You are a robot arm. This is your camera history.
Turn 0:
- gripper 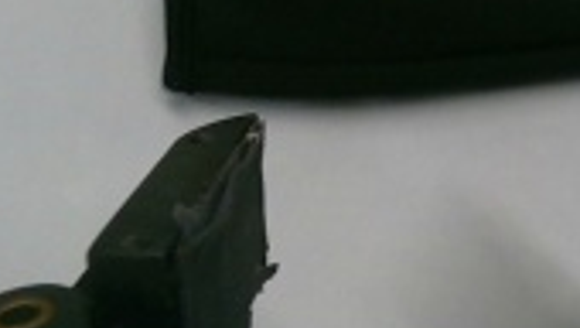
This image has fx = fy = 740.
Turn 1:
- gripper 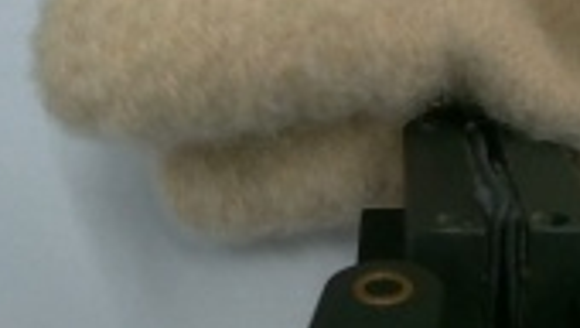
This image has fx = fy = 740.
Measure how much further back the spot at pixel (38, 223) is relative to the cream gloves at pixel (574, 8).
Estimated 2.0 in.
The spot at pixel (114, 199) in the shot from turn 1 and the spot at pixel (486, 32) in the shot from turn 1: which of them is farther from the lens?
The spot at pixel (114, 199) in the shot from turn 1 is more distant.
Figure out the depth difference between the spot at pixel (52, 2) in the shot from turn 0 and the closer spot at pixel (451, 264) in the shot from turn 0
Something like 2.1 in.
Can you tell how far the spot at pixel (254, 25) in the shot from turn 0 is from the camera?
6.7 in.
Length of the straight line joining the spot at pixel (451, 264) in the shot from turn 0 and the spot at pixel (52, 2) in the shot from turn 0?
About 4.7 in apart.
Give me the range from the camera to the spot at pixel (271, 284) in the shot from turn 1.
The spot at pixel (271, 284) in the shot from turn 1 sits about 4.0 in away.
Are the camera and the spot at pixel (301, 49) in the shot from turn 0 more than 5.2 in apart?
yes
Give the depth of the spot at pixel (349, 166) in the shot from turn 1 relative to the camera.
Somewhere near 3.8 in.
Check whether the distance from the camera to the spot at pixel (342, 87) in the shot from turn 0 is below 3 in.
no
